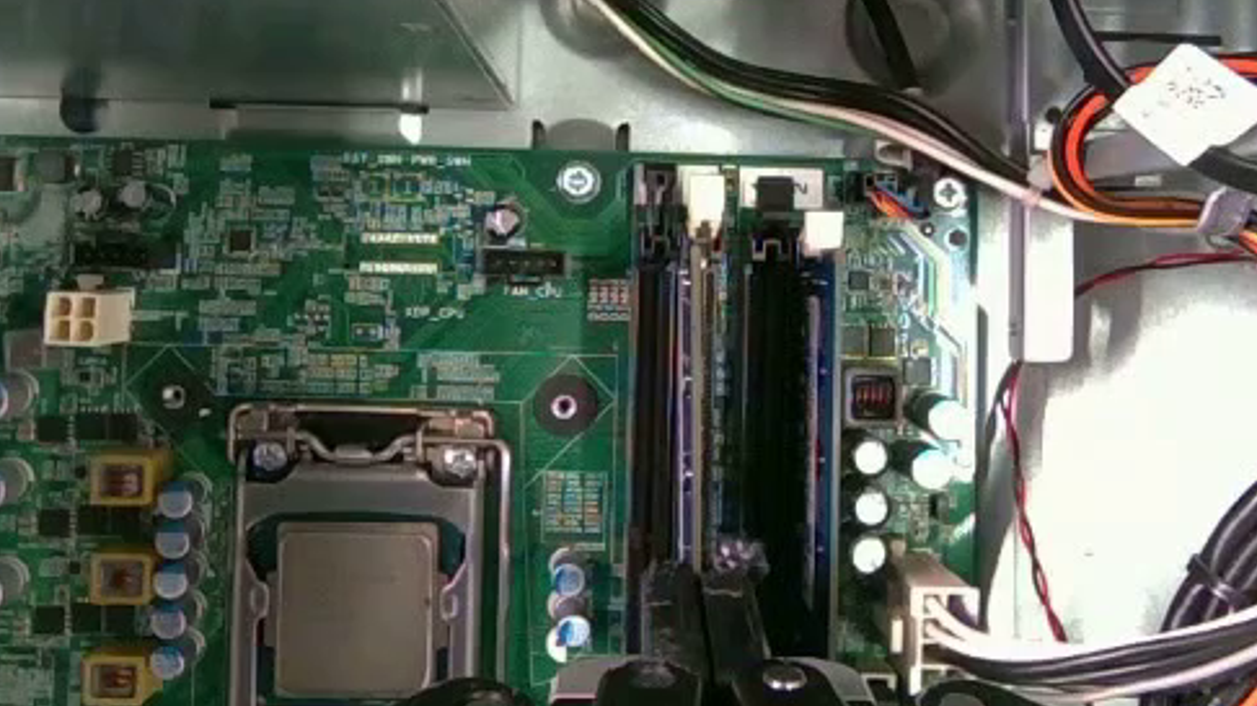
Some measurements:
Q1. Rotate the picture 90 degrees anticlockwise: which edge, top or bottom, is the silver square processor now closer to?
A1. bottom

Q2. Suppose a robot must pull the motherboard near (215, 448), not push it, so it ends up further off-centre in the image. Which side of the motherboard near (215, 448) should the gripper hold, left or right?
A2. left

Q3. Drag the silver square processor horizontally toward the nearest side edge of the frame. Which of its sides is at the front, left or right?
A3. left

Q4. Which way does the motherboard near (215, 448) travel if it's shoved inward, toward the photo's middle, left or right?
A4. right

